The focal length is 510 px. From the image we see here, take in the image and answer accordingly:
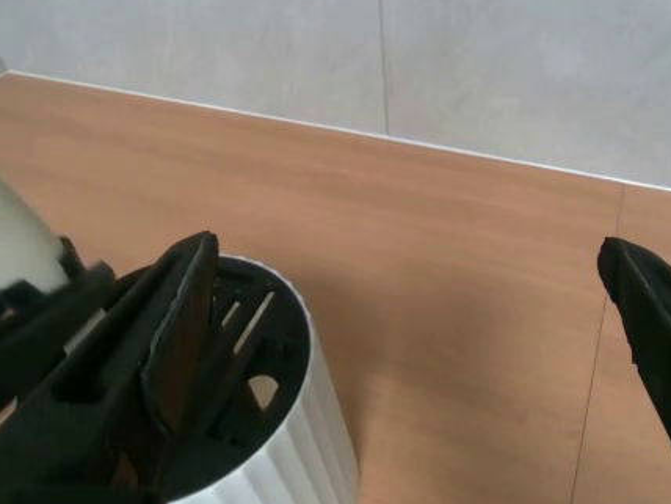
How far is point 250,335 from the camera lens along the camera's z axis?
0.808 ft

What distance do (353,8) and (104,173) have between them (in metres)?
0.426

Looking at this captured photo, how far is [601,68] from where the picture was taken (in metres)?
0.484

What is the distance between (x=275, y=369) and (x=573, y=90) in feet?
1.472

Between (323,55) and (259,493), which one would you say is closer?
(259,493)

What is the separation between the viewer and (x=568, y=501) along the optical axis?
33.9 cm

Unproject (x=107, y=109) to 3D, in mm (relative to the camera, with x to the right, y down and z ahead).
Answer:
(-367, -230, 853)

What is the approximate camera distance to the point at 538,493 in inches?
13.58

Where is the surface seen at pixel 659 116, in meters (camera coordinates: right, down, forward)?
(0.323, -0.135, 0.488)

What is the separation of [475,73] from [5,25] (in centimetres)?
84.0

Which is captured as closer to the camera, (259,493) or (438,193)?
(259,493)

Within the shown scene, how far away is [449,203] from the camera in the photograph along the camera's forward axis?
0.550 metres

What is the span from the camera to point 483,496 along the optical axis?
0.349m

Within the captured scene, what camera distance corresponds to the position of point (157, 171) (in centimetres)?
72.9

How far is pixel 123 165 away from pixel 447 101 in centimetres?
47.0

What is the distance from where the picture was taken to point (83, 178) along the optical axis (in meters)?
0.760

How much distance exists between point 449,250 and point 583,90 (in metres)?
0.215

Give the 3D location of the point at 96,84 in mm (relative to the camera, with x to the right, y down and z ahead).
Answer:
(-415, -292, 922)

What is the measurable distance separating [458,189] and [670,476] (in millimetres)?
334

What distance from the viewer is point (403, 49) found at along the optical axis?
0.579 metres
